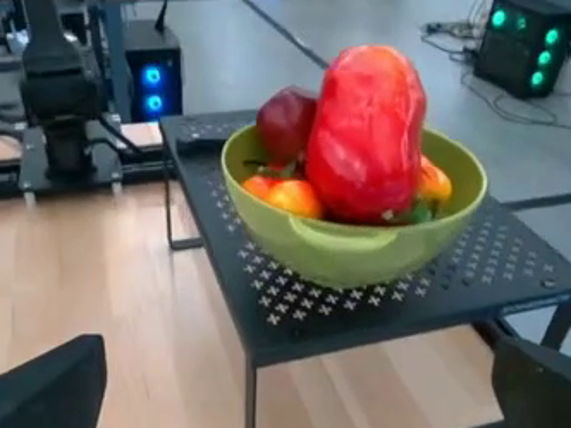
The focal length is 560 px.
Is 30 centimetres more than the distance from the fingertips to the lime-green handled bowl at (346, 255)? Answer yes or no. Yes.
teleop check: sideways distance from claw to the red fruit at (368, 124), in centimeters? Just the number. Use signs: + is right. 4.5
What's the range from the camera to the red fruit at (368, 124), in centimeters? Just the number. 26.9
In the gripper frame, what's the up/down move from the current aim to the red fruit at (368, 124), in centimeters? Just the number. Count up as positive. 2.6
